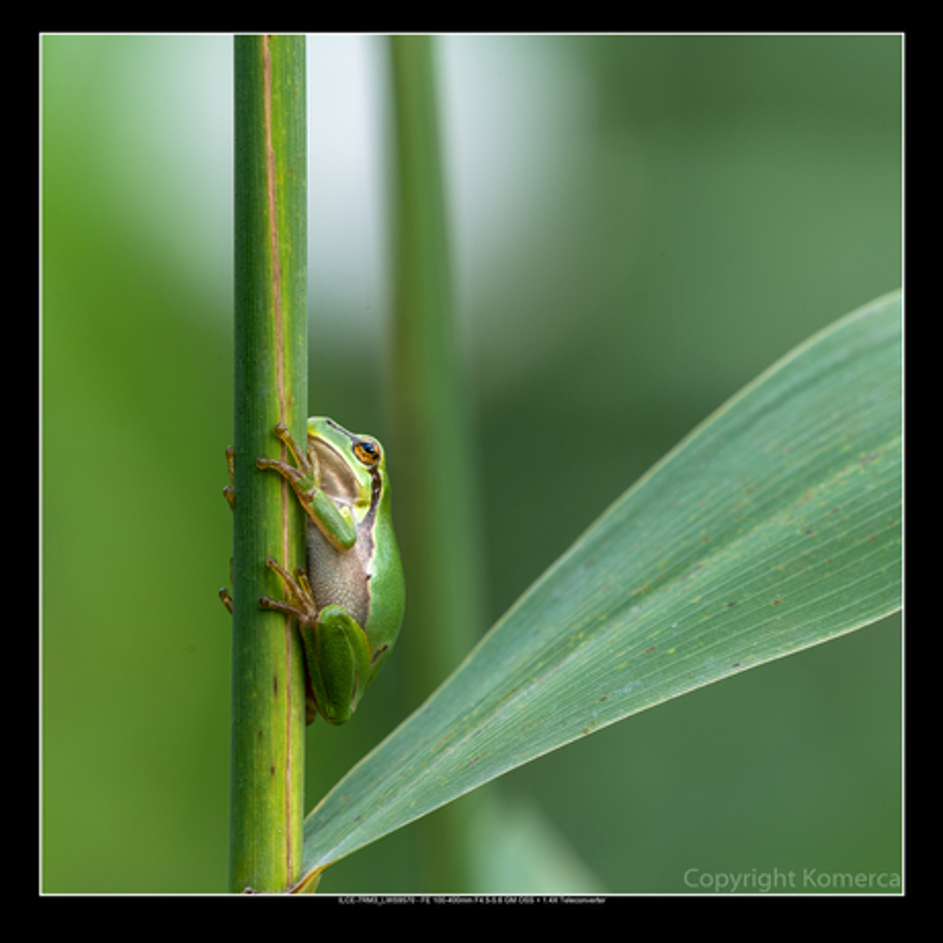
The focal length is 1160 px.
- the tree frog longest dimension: 4.5 centimetres
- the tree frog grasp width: 2.0 centimetres
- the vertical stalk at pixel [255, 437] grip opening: 0.8 centimetres
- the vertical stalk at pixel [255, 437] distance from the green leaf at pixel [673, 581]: 5.4 centimetres
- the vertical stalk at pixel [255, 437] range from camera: 13.6 centimetres
